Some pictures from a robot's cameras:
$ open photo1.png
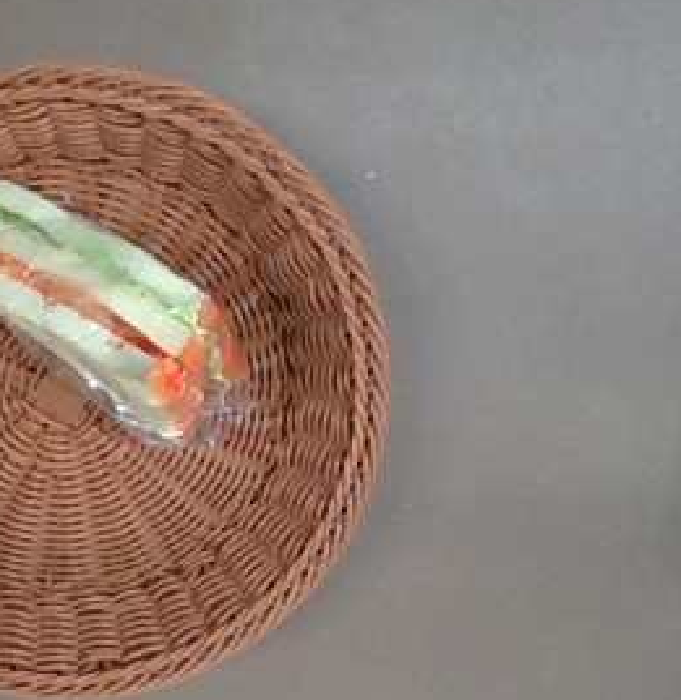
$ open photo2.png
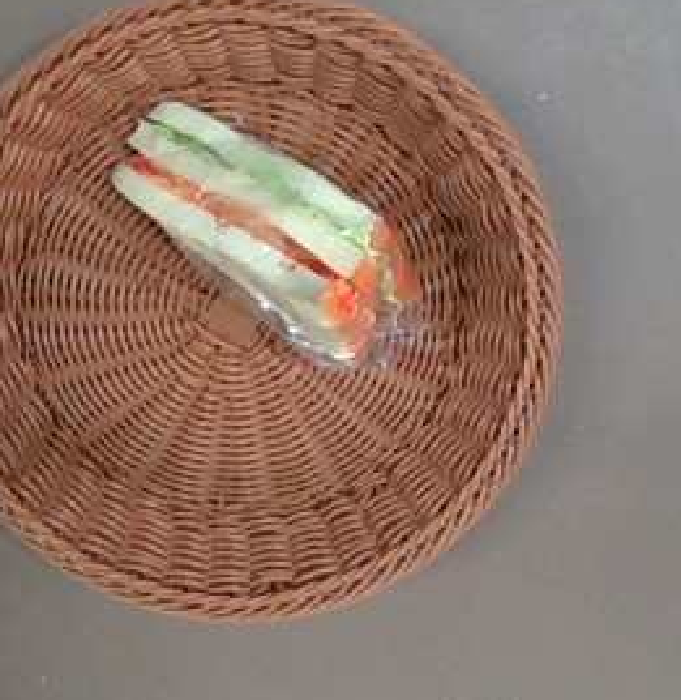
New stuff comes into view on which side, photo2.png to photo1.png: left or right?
Right.
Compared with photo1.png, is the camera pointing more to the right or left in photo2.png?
Left.
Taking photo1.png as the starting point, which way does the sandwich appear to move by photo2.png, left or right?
Right.
